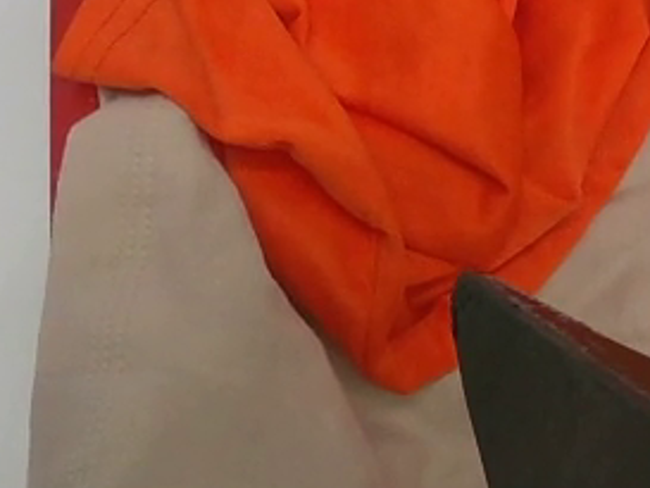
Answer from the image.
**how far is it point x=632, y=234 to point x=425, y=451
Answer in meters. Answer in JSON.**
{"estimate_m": 0.083}

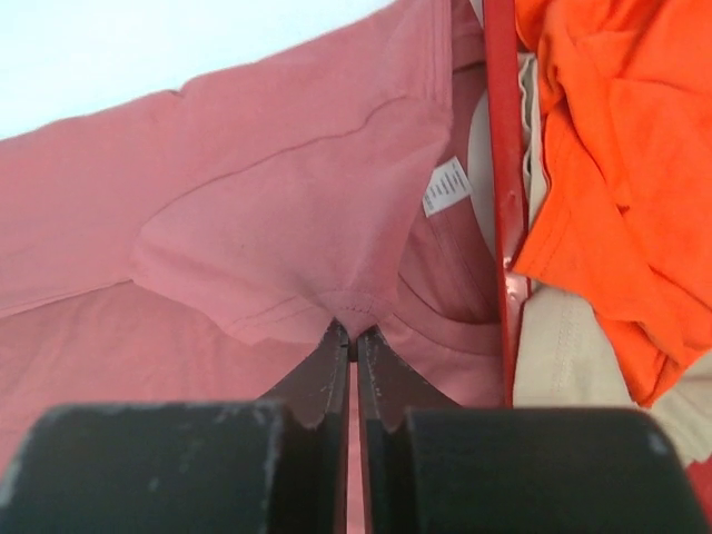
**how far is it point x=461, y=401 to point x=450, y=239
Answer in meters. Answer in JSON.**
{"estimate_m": 0.103}

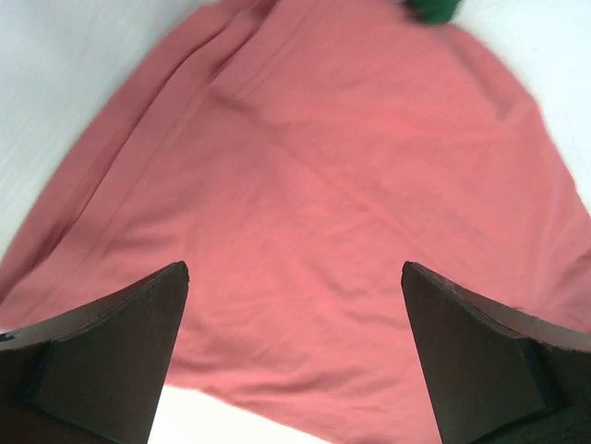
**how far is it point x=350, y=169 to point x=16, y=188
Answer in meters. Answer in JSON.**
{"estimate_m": 0.200}

